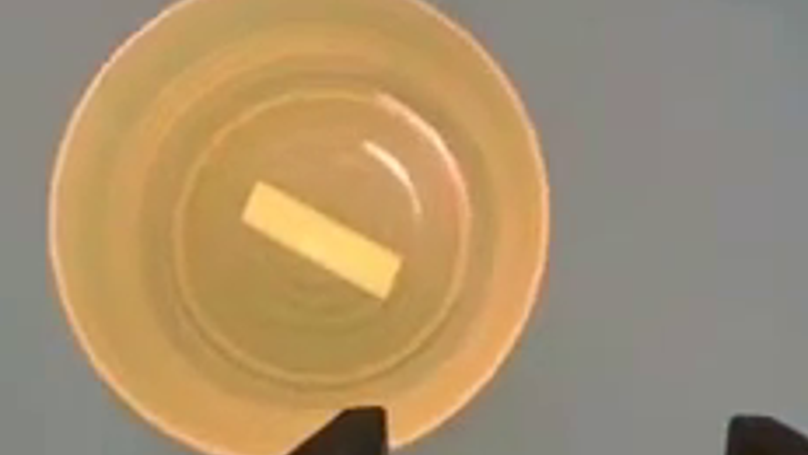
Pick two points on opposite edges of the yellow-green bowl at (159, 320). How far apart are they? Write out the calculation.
Real size ≈ 11.7 cm
Opposite edges: (50, 218), (547, 218)
Apparent size = 547 − 50 = 497 px
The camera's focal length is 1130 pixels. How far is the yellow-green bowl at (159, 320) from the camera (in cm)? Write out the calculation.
Distance from the camera = focal length × real size ÷ apparent size = 1130 × 11.7 ÷ 497 = 26.6 cm
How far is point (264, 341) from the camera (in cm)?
30.2
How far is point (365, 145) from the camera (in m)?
0.311
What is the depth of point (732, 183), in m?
0.323
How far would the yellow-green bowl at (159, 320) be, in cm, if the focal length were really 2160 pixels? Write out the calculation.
Distance from the camera = focal length × real size ÷ apparent size = 2160 × 11.7 ÷ 497 = 50.8 cm
